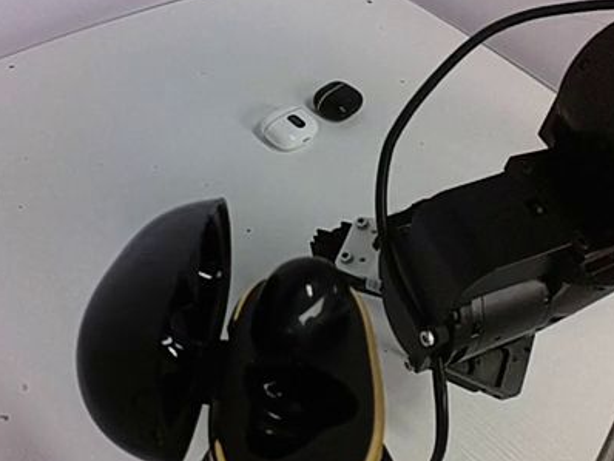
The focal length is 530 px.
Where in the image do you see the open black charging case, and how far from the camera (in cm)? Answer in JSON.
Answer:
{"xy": [290, 426], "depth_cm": 7.3}

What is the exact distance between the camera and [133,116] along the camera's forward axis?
491 mm

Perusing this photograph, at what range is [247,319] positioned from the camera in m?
0.08

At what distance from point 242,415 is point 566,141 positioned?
0.18m

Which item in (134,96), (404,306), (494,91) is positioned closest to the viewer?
(404,306)

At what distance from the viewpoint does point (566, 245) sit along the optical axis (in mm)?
167

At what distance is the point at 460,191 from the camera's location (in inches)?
6.91

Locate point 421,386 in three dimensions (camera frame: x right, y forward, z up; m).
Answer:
(0.085, 0.372, -0.116)

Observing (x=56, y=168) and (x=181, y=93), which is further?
(x=181, y=93)

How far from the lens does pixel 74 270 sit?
0.37 meters

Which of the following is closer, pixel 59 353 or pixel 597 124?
pixel 597 124

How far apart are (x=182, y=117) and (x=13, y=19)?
255mm

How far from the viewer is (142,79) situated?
53.3 cm

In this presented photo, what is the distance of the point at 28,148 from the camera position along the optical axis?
43.5cm

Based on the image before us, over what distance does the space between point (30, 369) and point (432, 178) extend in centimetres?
40.6

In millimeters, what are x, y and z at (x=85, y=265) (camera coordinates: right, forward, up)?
(-168, 376, -29)

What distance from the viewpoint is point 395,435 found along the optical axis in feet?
1.13

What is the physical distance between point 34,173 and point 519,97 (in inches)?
23.99

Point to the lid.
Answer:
(151,332)
